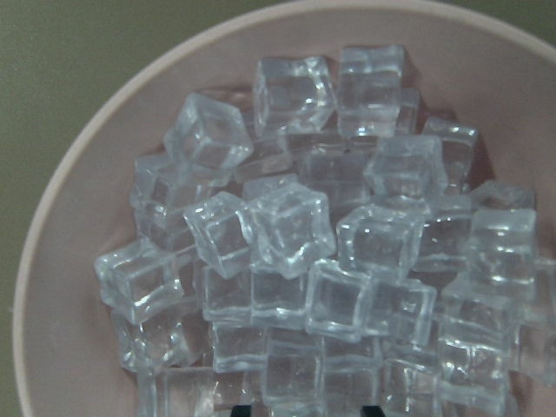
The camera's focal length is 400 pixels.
<question>Exceeds 0.01 m in width: the ice @ <292, 89>? Format: JSON</question>
<answer>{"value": true}</answer>
